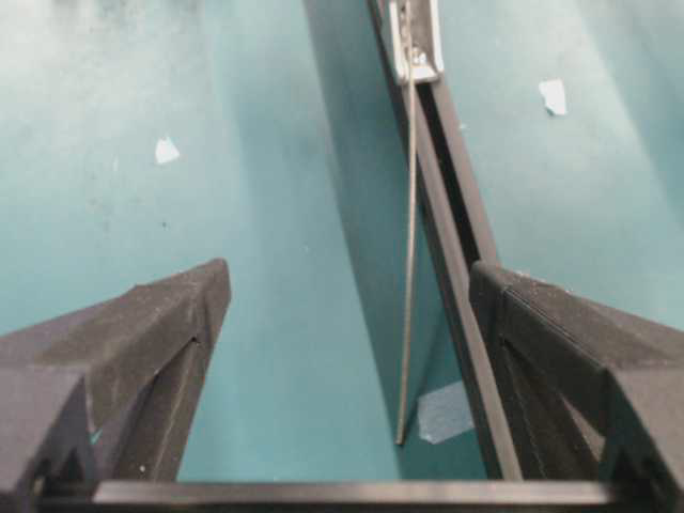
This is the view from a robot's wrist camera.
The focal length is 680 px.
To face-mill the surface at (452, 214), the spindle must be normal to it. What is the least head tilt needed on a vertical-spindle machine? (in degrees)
19 deg.
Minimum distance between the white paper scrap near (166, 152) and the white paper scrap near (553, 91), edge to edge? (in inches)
6.6 in.
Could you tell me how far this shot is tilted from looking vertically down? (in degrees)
24 deg.
